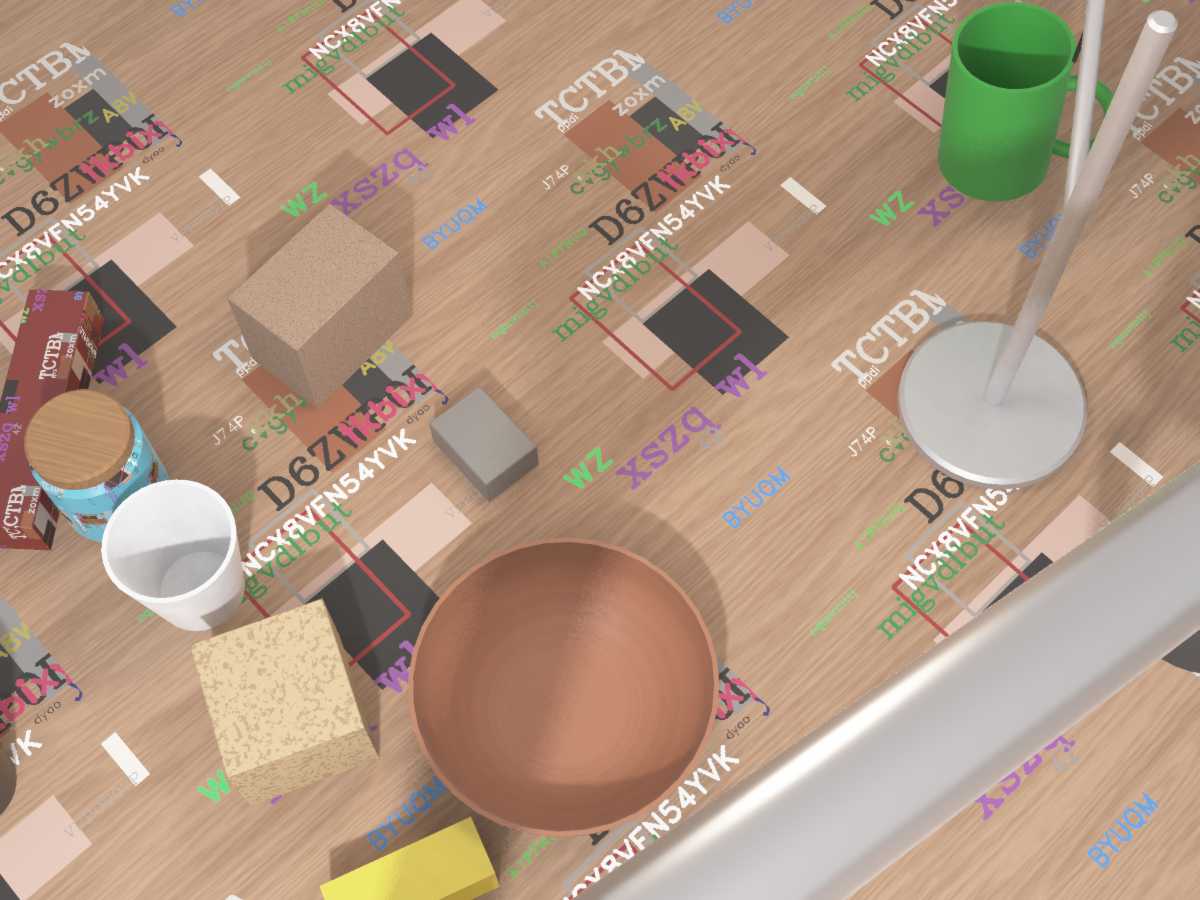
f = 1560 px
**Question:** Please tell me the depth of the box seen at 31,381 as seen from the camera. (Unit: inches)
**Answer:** 42.2

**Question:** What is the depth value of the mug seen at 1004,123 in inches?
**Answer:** 39.5

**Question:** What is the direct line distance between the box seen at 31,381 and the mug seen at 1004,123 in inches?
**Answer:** 26.5

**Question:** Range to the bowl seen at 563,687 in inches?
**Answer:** 39.6

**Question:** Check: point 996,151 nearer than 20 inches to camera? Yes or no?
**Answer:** no

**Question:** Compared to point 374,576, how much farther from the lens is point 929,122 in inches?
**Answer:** 6.5

